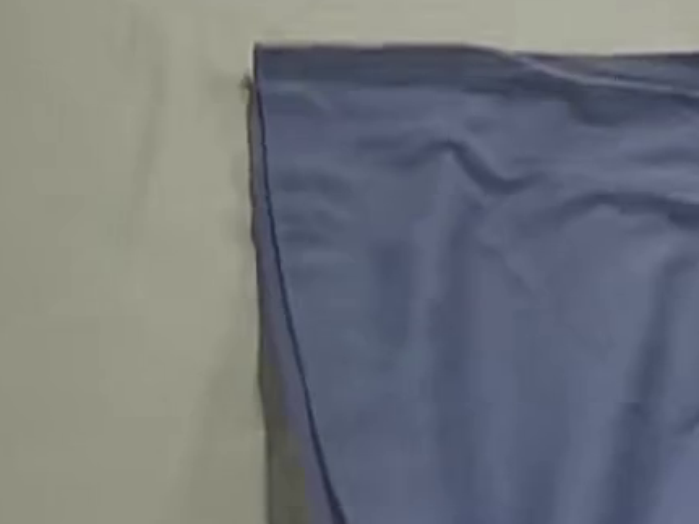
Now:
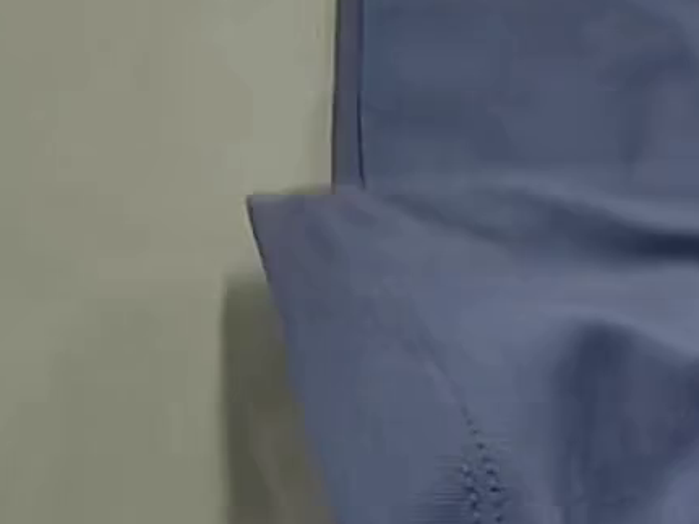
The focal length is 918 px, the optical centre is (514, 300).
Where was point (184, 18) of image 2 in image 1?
[132, 276]
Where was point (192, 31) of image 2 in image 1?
[138, 287]
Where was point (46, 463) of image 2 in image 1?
out of view
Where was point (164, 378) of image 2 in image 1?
out of view
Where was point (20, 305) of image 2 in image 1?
out of view
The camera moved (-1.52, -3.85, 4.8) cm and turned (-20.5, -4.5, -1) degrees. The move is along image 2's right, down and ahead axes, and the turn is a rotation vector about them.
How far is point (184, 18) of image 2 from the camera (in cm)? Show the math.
In image 1: (132, 276)
Lens distortion: too large to triangulate
Estimated depth ≈ 24.8 cm
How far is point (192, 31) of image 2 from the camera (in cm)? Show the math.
In image 1: (138, 287)
Lens distortion: too large to triangulate
Estimated depth ≈ 24.5 cm
